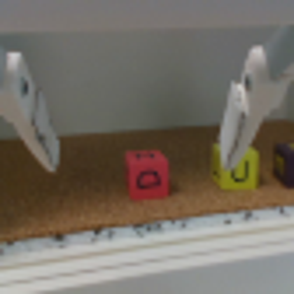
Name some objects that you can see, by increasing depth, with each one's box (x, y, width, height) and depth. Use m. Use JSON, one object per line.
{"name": "red letter cube", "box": [126, 150, 42, 50], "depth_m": 0.316}
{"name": "yellow letter cube", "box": [210, 144, 49, 45], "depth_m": 0.338}

